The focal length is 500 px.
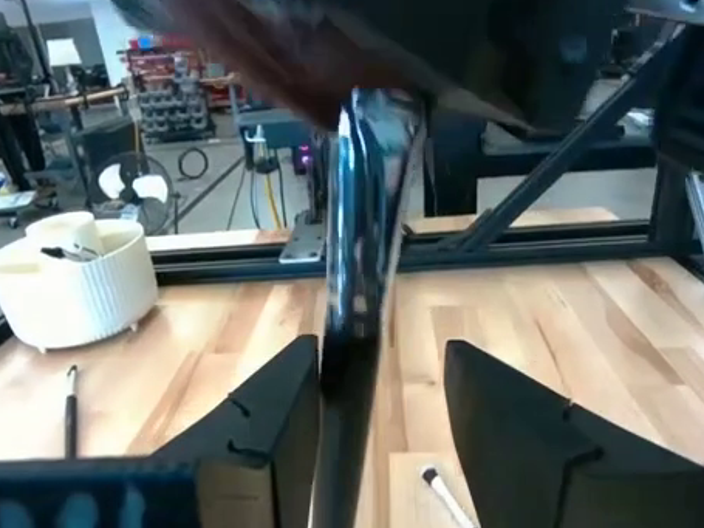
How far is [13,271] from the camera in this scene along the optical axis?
1.551ft

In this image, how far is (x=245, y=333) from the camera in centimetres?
49.1

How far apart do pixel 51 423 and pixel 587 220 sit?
25.14 inches

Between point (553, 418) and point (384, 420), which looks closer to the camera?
point (553, 418)

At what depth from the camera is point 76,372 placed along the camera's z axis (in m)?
0.452

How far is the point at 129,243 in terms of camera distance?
1.622 ft

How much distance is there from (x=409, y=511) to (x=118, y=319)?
1.138 ft

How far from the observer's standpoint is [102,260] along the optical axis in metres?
0.466

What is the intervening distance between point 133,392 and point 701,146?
425 mm

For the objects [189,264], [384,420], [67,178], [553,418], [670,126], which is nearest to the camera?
[553,418]

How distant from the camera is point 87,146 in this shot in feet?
11.063

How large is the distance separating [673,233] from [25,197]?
13.923 feet

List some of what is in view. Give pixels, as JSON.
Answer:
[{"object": "brush", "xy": [355, 222]}]

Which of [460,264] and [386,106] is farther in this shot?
[460,264]

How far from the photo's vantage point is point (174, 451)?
5.9cm

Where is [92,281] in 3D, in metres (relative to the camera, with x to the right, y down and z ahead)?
(-0.244, 0.016, 0.464)

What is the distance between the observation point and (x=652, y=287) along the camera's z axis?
50.2 cm

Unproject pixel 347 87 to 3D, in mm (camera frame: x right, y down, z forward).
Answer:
(-1, -29, 83)
